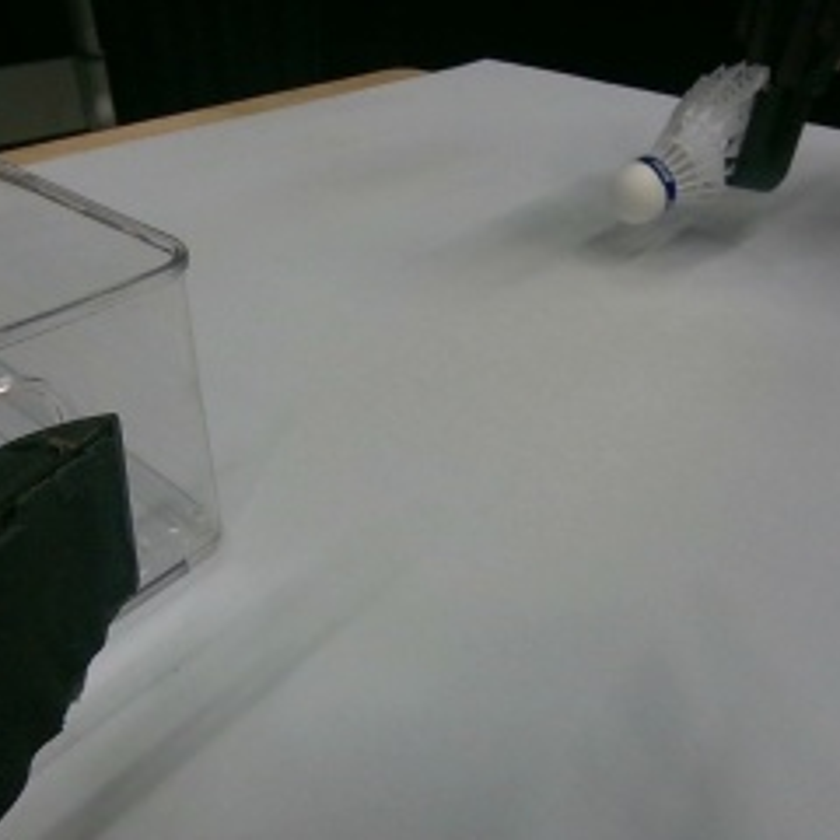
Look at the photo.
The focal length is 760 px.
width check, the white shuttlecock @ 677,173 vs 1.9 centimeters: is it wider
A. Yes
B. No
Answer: A
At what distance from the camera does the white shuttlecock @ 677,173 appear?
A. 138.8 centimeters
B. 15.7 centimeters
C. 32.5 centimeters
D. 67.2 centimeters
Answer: C
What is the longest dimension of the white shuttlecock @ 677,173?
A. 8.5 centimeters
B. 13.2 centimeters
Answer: A
